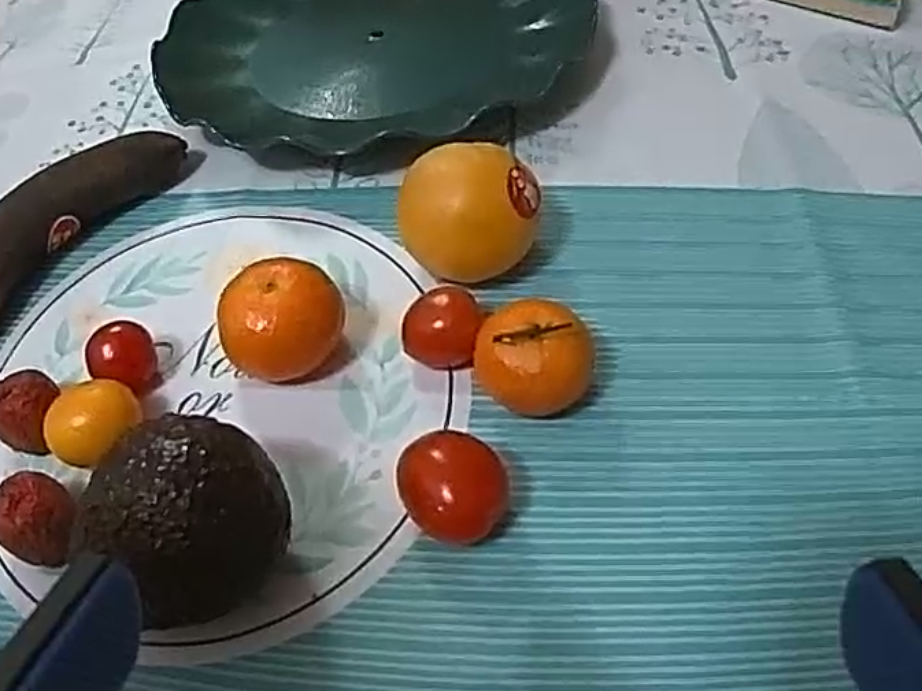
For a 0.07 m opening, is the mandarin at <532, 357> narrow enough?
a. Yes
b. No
a
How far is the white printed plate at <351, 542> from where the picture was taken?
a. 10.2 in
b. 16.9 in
a
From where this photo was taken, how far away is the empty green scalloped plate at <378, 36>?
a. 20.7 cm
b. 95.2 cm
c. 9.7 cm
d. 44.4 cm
d
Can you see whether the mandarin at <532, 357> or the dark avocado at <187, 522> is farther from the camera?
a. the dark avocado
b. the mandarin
b
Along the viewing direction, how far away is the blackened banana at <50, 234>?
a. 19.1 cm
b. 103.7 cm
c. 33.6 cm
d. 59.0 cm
c
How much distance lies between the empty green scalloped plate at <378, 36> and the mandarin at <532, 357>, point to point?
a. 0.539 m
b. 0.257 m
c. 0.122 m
b
